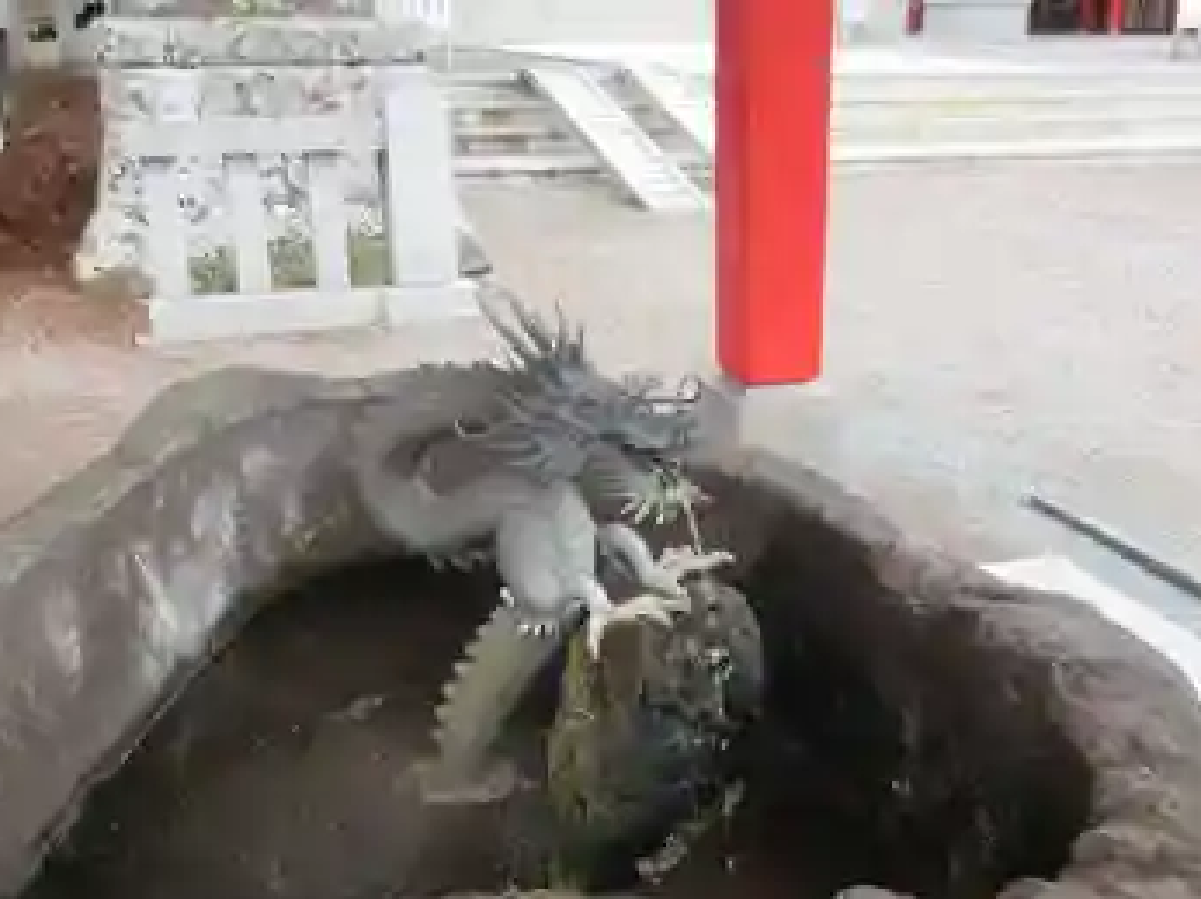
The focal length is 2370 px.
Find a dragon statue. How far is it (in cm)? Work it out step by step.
Pixel: (539, 525)
Edges: (463, 800), (581, 334)
Apparent span = sqrt((581 - 463)^2 + (800 - 334)^2) = 481 px
Real span ≈ 64.3 cm
Distance = focal length * real span / apparent span = 2370 * 64.3 / 481 = 316.8 cm
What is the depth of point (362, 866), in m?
3.230
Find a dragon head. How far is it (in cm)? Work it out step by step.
Pixel: (591, 418)
Edges: (487, 314), (692, 498)
Apparent span = sqrt((692 - 487)^2 + (498 - 314)^2) = 275 px
Real span ≈ 36.7 cm
Distance = focal length * real span / apparent span = 2370 * 36.7 / 275 = 316.3 cm
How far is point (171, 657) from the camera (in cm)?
335.3
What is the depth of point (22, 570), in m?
3.164
